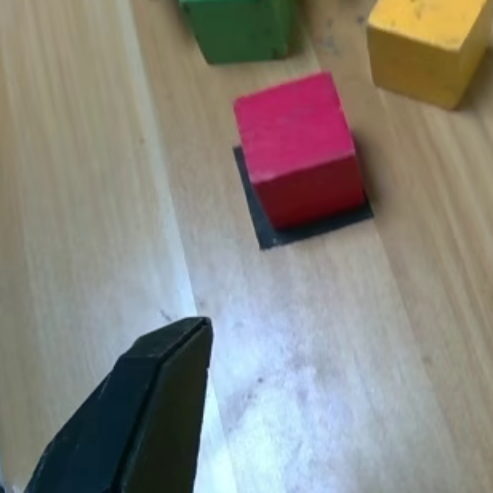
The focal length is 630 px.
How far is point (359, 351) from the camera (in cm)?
24.3
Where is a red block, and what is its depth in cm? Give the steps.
Position in the image: (293, 130)
Edges: (278, 85), (320, 218)
Apparent span = √((320 - 278)² + (218 - 85)²) = 139 px
True span ≈ 5.3 cm
Distance = focal length · true span / apparent span = 630 · 5.3 / 139 = 24.0 cm
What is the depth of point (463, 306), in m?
0.244
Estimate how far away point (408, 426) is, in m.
0.232
